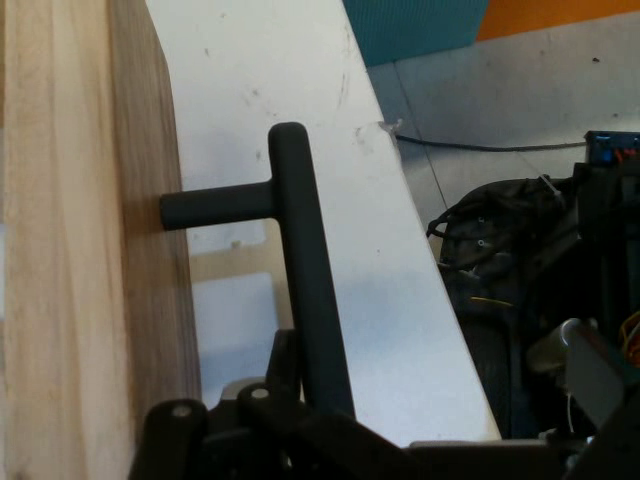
Q1. Depth of the surface at <49, 357> from the viewer, in centimetres? Reply in plain English.
A1. The estimated depth of the surface at <49, 357> from the camera is 13.0 cm.

Q2. please estimate depth for the handle located at <305, 271>
(in centimetres) Reply in plain English.
A2. By my estimate, the handle located at <305, 271> is 18.2 cm from the camera.

Q3. What's the z-distance of the surface at <453, 59> from the camera, in centimetres? Reply in plain English.
A3. The distance from the camera to the surface at <453, 59> is 97.7 cm.

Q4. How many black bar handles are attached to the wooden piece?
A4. One

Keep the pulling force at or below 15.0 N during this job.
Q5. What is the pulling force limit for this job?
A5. 15.0 N

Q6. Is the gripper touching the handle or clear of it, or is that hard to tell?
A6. The gripper's dark parts overlap the lower end of the handle in view, so it's hard to tell whether they touch.

Q7. How far is the surface at <469, 221> from me, looking through this camera, in centimetres? Reply in plain English.
A7. The z-distance from the camera to the surface at <469, 221> is 73.1 cm.

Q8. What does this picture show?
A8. A dark gripper is reaching toward a black bar handle on a wooden piece, with a white surface beneath and cables and equipment on the right.

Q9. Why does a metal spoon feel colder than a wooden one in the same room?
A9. Metal conducts heat away from your hand faster than wood does.

